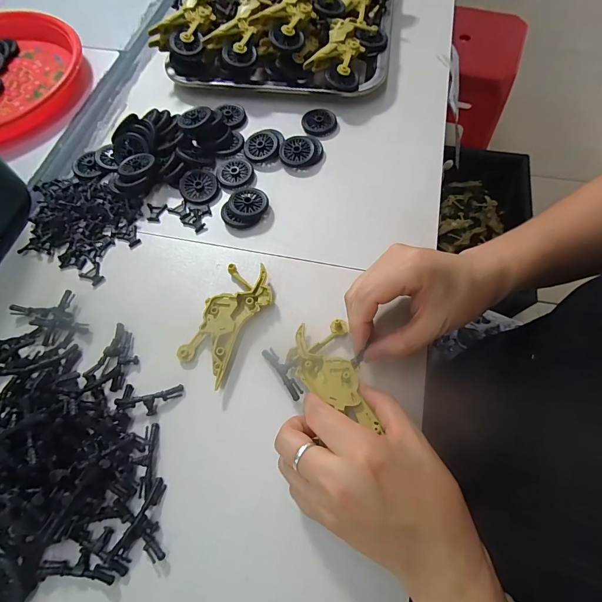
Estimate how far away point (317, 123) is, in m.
0.38
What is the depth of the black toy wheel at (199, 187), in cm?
34.8
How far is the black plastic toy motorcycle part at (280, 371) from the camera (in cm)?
26.1
